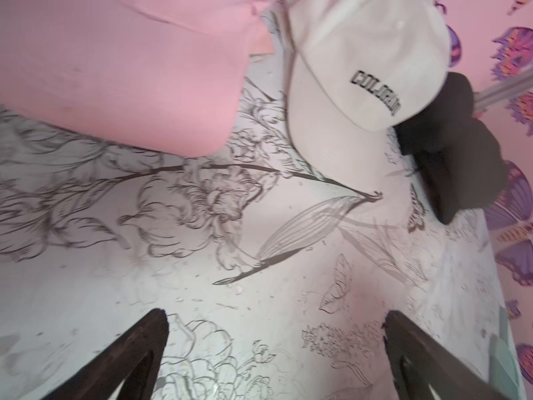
Horizontally speaking, is the pink cap at x=126, y=71 right of the tool tip? Write 1 for yes and 0 for no. 0
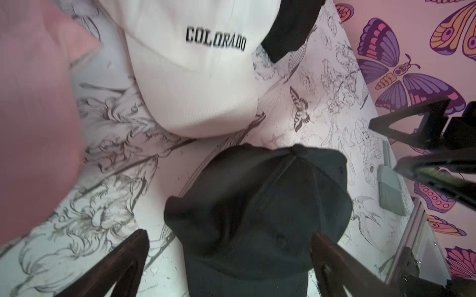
Horizontally speaking, is the cap at x=192, y=40 right of the tool tip? Write 1 for yes and 0 for no. 0
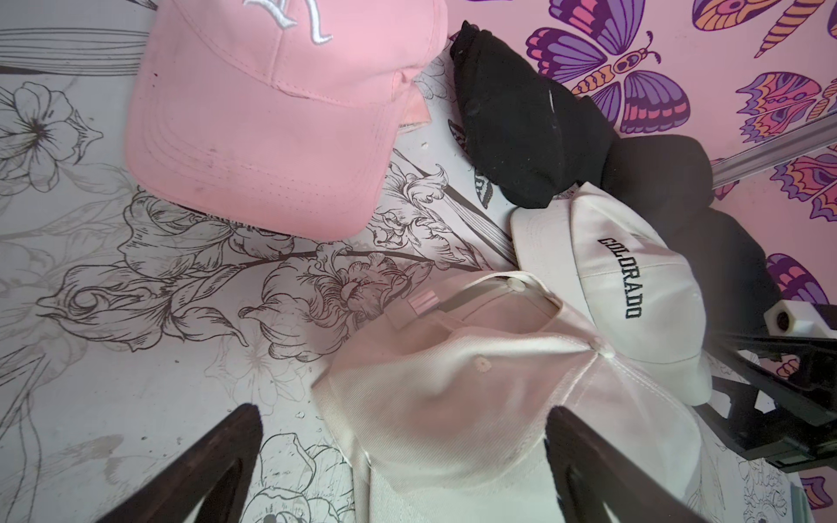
Horizontally speaking, is the pink cap at x=277, y=95 right of the tool tip? Write 1 for yes and 0 for no. 0
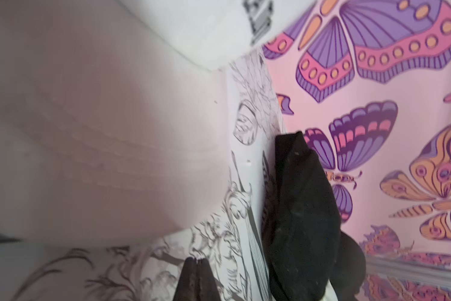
Horizontally speaking, is the cream baseball cap at x=21, y=169 right of the tool tip? Write 1 for yes and 0 for no. 0
